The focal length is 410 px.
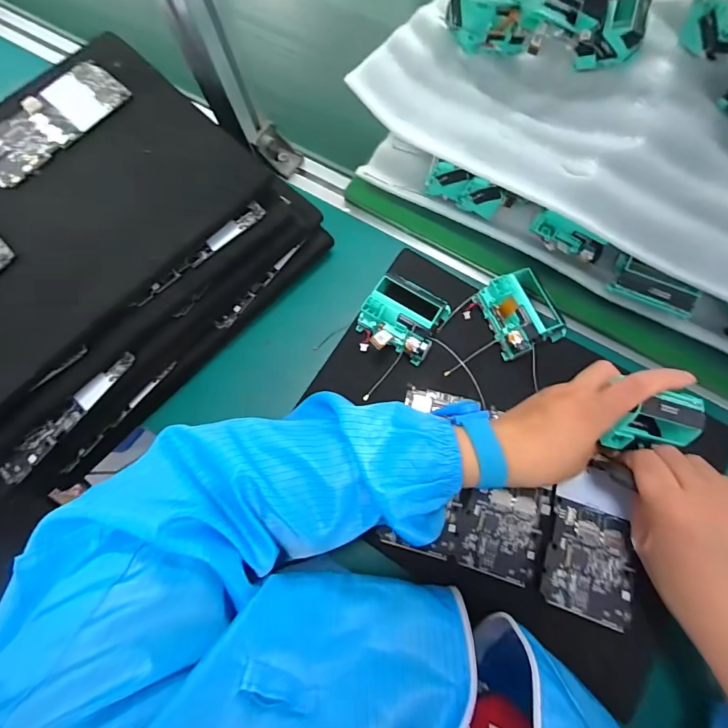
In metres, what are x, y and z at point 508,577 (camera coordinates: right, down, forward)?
(0.117, 0.168, 0.342)

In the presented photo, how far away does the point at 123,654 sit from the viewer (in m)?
0.200

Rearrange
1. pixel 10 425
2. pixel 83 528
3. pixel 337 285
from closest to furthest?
pixel 83 528
pixel 10 425
pixel 337 285

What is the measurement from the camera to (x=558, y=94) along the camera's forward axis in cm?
37.1

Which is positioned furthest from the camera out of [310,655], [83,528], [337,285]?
[337,285]

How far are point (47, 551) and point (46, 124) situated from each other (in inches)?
13.44

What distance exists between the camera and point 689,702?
32.3 cm

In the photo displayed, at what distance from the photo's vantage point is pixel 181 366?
392 millimetres

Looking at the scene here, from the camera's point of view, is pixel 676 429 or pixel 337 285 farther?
pixel 337 285

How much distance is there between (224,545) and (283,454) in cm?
6.2

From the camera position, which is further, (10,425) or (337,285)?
(337,285)

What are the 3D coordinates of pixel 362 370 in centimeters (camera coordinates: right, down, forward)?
(0.0, 0.3, 38.2)

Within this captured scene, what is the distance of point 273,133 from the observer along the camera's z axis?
1.467 ft

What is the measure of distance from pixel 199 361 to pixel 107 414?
0.086m

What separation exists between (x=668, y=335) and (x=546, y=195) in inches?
7.32

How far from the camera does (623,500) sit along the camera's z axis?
340 mm

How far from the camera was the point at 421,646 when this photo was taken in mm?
262

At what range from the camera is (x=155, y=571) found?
0.772ft

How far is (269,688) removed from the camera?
207mm

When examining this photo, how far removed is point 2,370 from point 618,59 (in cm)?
58.8

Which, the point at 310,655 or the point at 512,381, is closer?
the point at 310,655

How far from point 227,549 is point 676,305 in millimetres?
392

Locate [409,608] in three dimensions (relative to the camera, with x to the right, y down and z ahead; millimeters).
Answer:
(31, 156, 281)
